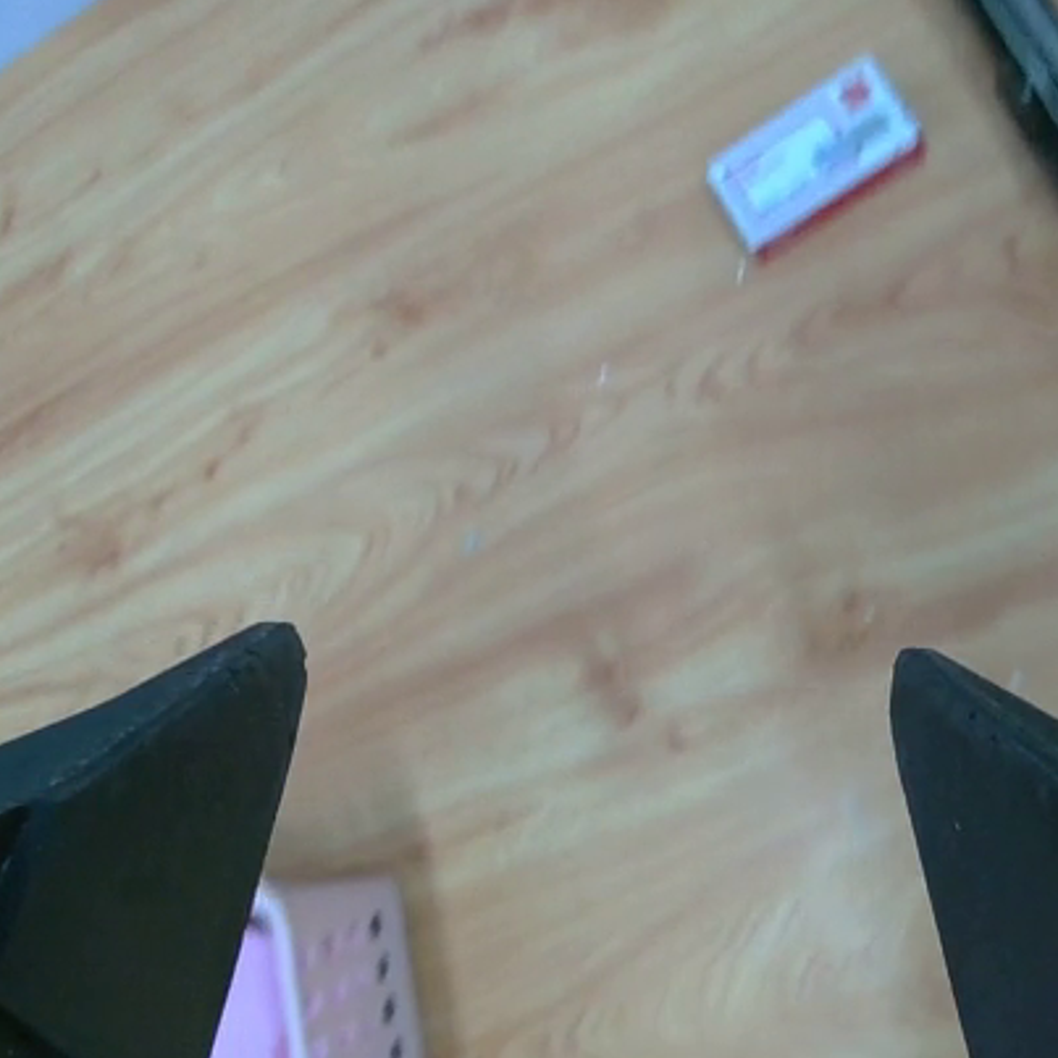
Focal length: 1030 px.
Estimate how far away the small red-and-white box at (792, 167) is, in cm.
34.7
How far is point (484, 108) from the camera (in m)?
0.432
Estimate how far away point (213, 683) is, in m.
0.119
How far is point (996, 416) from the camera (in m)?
0.345
